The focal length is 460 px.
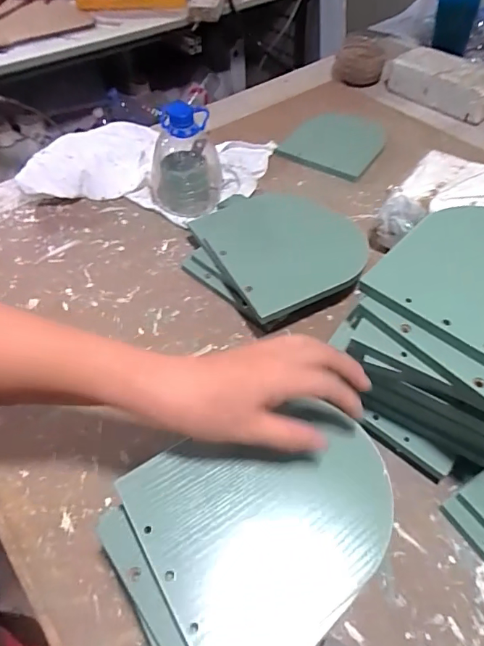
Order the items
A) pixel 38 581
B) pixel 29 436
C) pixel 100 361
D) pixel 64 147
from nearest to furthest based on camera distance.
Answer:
pixel 100 361
pixel 38 581
pixel 29 436
pixel 64 147

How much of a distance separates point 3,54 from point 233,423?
141.1 centimetres

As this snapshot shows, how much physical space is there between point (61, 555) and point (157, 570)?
124 mm

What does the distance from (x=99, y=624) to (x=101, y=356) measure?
0.208 m

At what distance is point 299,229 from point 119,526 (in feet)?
1.124

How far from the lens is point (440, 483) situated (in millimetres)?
406

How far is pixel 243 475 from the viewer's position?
336 millimetres

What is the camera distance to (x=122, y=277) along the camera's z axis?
582 mm

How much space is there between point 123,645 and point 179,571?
9.5 centimetres

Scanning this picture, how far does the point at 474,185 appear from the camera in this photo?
503 millimetres

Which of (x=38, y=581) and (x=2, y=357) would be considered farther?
(x=38, y=581)

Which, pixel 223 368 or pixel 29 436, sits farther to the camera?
pixel 29 436

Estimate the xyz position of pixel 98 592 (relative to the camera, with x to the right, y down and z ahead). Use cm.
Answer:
(-10.8, 20.4, 36.8)

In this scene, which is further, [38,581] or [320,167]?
[320,167]

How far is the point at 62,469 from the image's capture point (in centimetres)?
43.1

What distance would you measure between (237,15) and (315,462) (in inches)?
63.21

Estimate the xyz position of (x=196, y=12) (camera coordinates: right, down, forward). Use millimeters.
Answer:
(-128, -882, 1256)

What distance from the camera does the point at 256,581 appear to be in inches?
11.91

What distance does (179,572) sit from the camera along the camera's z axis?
304 mm

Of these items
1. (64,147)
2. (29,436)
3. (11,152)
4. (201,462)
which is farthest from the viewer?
(11,152)

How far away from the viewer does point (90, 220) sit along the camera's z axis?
65.9cm

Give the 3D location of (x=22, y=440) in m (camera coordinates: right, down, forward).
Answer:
(-0.203, 0.108, 0.448)

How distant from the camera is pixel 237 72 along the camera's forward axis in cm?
181.4
